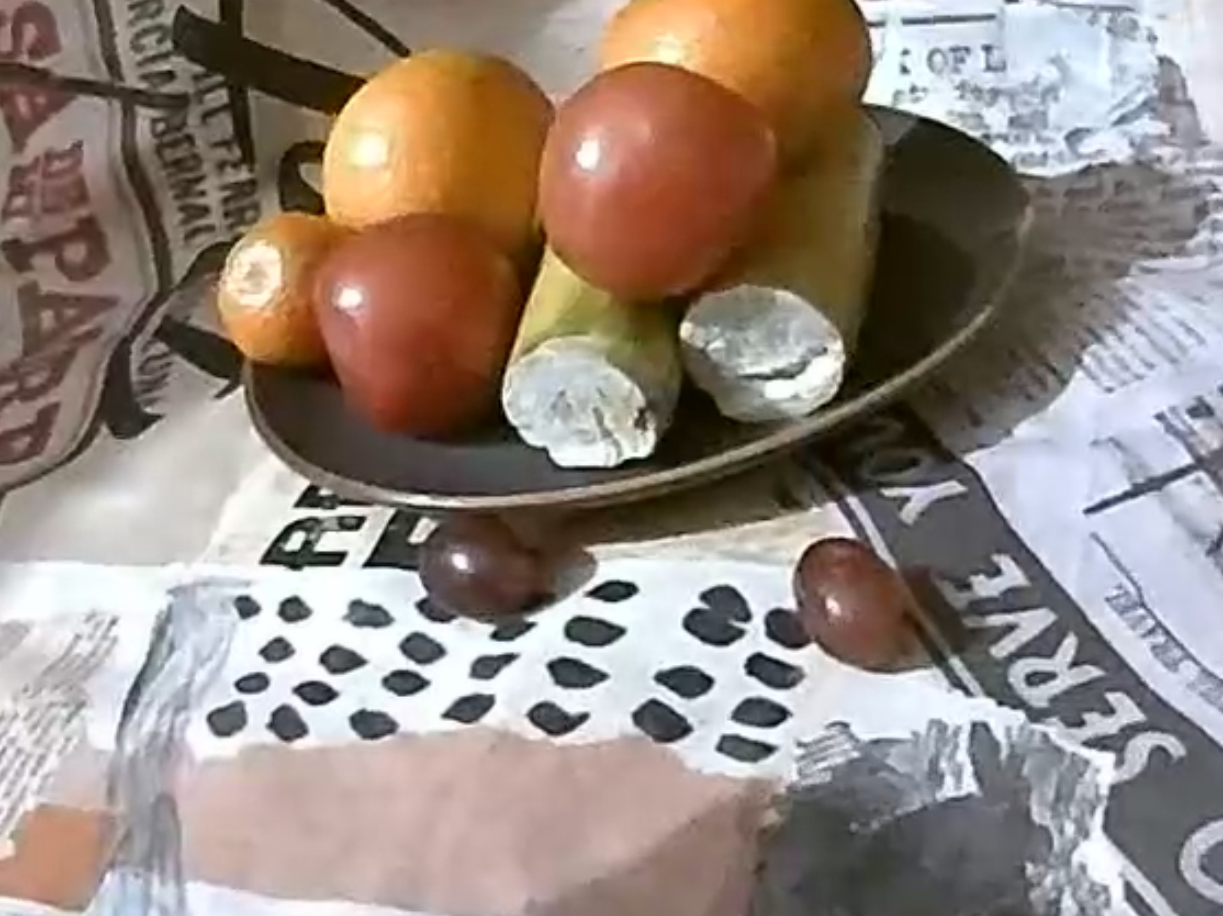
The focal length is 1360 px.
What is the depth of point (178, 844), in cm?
22.7
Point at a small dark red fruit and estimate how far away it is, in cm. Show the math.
Location: (848, 596)
Edges: (830, 539), (876, 668)
Size in the image = √((876 − 830)² + (668 − 539)²) = 137 px
Physical size ≈ 2.4 cm
Distance = focal length × physical size ÷ size in the image = 1360 × 2.4 ÷ 137 = 23.8 cm
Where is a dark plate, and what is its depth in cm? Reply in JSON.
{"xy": [958, 209], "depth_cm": 31.9}
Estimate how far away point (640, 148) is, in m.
0.234
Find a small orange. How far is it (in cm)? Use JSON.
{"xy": [763, 20], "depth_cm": 26.3}
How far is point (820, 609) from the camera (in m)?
0.232
